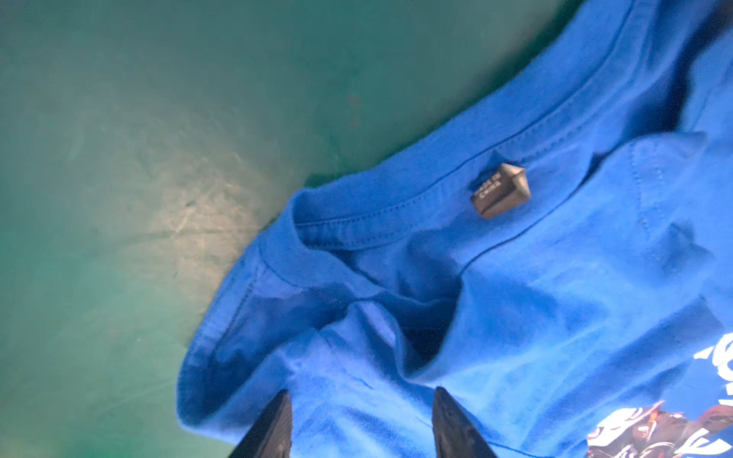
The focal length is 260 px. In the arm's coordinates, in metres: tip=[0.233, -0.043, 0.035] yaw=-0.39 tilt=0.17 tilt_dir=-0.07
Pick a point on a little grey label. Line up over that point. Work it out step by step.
Little grey label: at (502, 189)
Spot straight below the gripper: (355, 348)
Offset right in the image ≈ 0.057 m
Offset up in the image ≈ 0.059 m
Image right, in the arm's axes = (cos(yaw), sin(yaw)) = (cos(-0.39), sin(-0.39)) = (0.925, -0.380)
Image up, in the arm's axes = (-sin(yaw), cos(yaw)) = (0.380, 0.925)
Move = offset right × image right + offset up × image up = 0.057 × (0.925, -0.380) + 0.059 × (0.380, 0.925) = (0.075, 0.033) m
Goal = tip + move = (0.233, -0.043) + (0.075, 0.033) = (0.308, -0.010) m
Distance to move = √(0.075² + 0.033²) = 0.082 m
Lined up before the move (within 0.02 m)? 0.082 ≥ 0.02, so no
